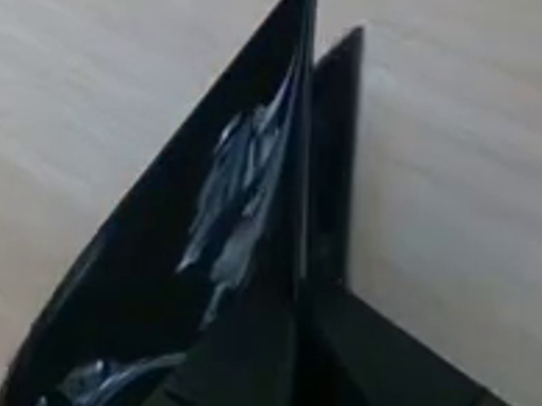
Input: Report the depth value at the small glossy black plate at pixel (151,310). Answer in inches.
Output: The small glossy black plate at pixel (151,310) sits about 5.0 in away.
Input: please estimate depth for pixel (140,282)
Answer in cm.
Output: About 12.7 cm.
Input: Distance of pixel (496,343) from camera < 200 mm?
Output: Yes
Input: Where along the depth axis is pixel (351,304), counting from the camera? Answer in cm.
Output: Pixel (351,304) sits about 9.8 cm away.
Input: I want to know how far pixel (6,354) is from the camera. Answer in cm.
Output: 13.5 cm or so.
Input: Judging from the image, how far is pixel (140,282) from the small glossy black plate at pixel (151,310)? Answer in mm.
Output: Looks like 4 mm.
